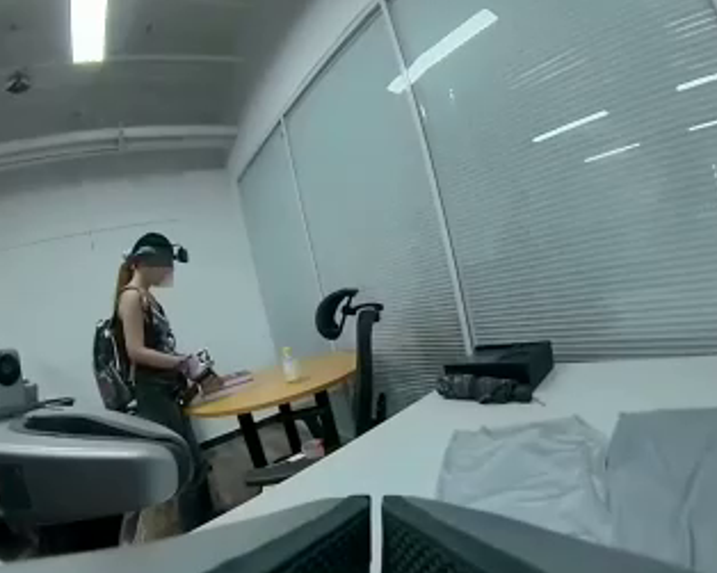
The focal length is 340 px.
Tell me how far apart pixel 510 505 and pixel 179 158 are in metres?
3.324

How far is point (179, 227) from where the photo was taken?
272.8 cm

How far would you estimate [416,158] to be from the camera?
4.427ft

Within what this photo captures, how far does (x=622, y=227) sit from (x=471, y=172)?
541mm

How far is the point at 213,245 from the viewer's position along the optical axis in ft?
9.293

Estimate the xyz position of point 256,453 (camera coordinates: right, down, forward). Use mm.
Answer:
(-505, 803, 1541)

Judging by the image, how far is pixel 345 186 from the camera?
1749 millimetres

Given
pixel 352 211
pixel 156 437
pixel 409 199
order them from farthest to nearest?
1. pixel 352 211
2. pixel 409 199
3. pixel 156 437

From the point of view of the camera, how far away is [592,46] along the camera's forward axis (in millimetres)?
750

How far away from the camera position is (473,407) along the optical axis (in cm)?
75.7

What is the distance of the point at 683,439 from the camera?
367 mm

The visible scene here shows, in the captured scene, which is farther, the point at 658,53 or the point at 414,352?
the point at 414,352

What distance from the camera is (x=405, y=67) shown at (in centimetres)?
130.1

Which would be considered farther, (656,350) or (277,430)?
(277,430)

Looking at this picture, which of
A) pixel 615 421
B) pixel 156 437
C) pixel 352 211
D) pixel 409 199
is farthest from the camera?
pixel 352 211

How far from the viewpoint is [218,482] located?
6.606ft

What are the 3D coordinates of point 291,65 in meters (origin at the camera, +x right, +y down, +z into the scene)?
(-0.422, -1.355, 1.933)

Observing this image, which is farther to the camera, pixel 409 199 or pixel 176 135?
pixel 176 135

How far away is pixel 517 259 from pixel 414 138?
0.648m

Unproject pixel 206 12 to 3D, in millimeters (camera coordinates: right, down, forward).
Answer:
(-1209, -2159, 2259)

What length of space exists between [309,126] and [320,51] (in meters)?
0.420

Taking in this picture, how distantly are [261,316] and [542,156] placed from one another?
2.494 m

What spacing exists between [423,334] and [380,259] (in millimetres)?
414
